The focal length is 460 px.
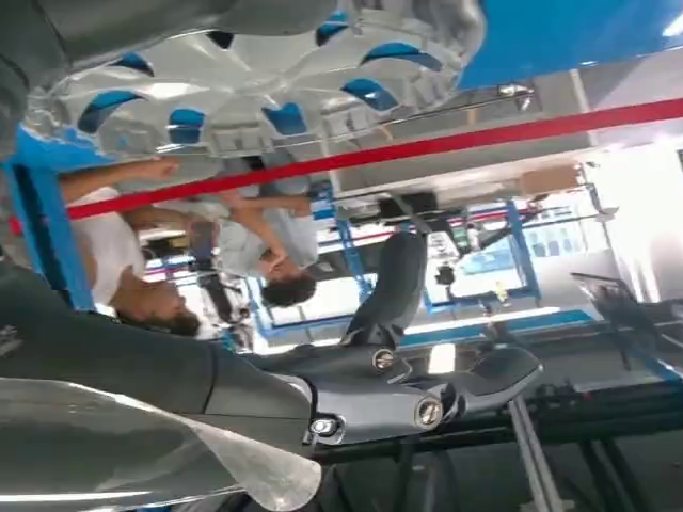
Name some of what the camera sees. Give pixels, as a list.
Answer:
- hubcap [253, 64]

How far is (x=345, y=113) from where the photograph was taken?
40.1 cm

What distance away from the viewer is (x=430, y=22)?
9.76 inches

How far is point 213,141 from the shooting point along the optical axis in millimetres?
440

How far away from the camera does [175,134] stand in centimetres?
42.8
